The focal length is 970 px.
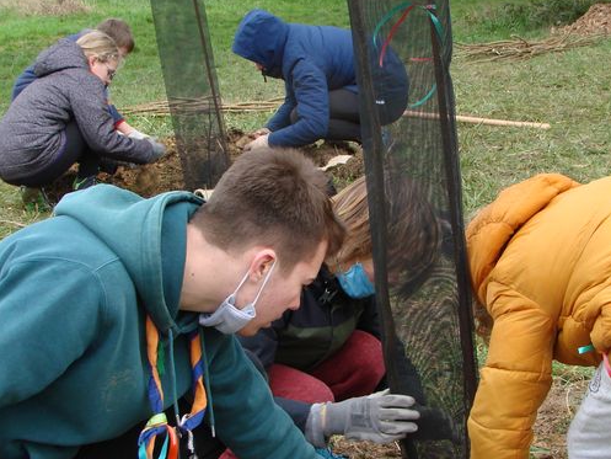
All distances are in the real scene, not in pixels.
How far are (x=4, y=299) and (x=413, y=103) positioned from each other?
3.22 ft

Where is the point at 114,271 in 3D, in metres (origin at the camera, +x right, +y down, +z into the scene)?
(-0.32, 0.07, 1.65)

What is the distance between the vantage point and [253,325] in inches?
72.7

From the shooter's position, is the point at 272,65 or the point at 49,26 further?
the point at 49,26

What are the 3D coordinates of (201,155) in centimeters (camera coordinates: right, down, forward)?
(-62, -44, 576)

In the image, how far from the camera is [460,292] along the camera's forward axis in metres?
2.13

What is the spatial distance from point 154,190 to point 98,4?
11.5 metres

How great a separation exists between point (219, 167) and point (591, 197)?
3819 millimetres

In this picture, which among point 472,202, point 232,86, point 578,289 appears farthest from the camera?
point 232,86

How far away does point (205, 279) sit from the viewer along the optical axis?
175cm

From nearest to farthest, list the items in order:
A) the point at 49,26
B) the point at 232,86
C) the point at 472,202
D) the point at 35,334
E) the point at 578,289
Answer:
the point at 35,334 < the point at 578,289 < the point at 472,202 < the point at 232,86 < the point at 49,26

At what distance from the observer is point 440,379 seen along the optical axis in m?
2.26

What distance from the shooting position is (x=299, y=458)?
6.93ft

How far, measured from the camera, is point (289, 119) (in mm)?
5741

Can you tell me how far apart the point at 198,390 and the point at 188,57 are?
13.6 feet

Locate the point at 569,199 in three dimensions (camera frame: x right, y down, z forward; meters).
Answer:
(0.54, -0.06, 1.97)

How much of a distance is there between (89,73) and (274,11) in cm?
1133

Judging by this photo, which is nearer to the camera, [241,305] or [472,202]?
[241,305]

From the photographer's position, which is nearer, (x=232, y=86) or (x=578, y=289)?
(x=578, y=289)

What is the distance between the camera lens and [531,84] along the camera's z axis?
8.33 metres

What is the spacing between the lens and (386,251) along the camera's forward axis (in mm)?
2173

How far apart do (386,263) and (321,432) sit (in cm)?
50

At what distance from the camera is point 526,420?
6.39 ft
